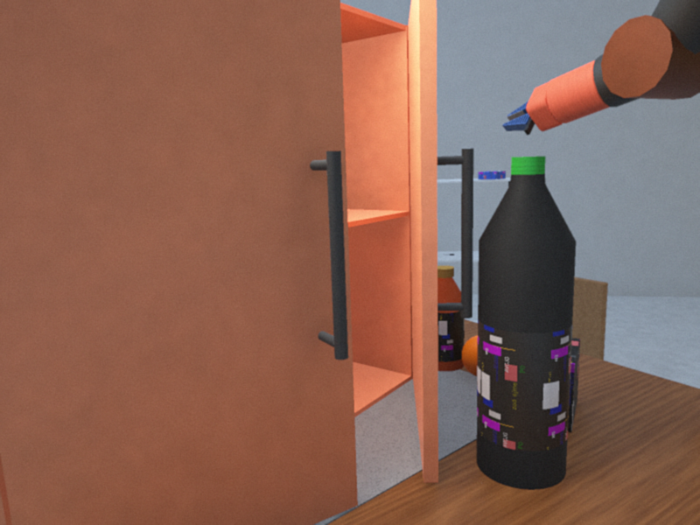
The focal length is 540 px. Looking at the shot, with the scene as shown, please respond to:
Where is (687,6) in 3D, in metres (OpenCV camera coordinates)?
(0.375, -0.285, 0.597)

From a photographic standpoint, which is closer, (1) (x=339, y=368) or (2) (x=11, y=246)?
(2) (x=11, y=246)

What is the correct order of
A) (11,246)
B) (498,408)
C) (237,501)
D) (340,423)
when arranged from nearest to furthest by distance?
1. (11,246)
2. (237,501)
3. (340,423)
4. (498,408)

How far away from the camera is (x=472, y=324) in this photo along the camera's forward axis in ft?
3.363

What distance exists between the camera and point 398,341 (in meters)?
0.773

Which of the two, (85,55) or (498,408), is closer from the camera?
(85,55)

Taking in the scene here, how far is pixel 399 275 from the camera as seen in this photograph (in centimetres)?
75.3

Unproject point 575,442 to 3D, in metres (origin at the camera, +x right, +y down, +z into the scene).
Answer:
(0.248, 0.198, 0.591)

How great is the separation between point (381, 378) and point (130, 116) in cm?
52.8

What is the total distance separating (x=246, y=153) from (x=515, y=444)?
0.360 metres

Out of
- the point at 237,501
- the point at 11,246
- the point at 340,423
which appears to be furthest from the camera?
the point at 340,423

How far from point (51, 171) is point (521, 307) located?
38.0 centimetres

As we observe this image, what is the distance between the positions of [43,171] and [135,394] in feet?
0.513

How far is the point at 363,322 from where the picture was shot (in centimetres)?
80.6

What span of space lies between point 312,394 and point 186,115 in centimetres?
23.8

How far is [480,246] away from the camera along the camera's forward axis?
1.666 feet

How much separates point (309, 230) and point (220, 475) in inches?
7.88

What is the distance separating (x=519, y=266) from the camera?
47.4cm

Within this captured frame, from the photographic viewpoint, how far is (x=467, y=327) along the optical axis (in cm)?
100.5

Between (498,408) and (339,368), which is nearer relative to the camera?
(339,368)

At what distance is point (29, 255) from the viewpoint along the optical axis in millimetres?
323

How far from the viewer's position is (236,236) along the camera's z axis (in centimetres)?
39.1

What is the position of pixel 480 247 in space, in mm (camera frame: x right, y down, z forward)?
(124, -14, 508)
